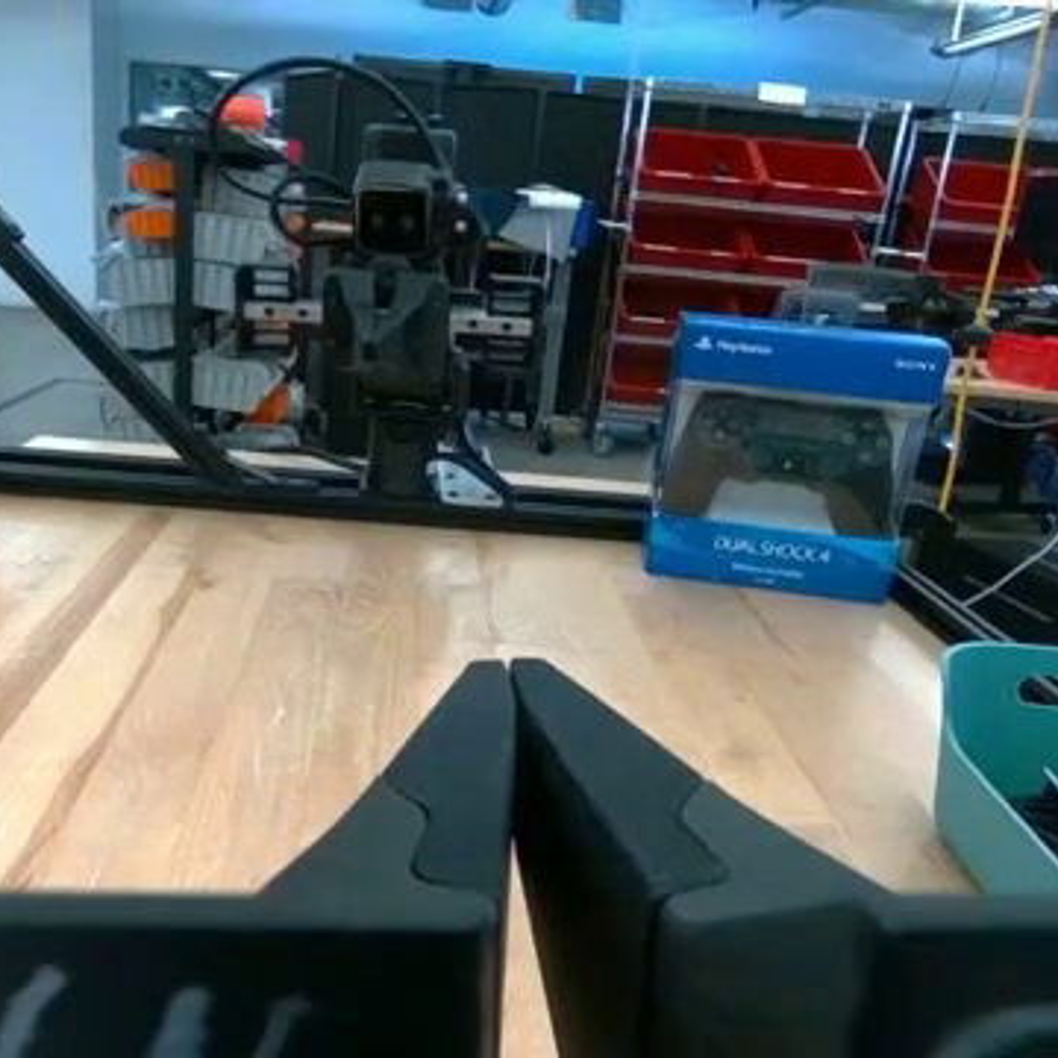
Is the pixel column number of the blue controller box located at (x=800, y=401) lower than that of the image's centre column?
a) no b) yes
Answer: a
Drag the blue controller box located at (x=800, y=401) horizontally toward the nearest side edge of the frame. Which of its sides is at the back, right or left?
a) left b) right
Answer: a
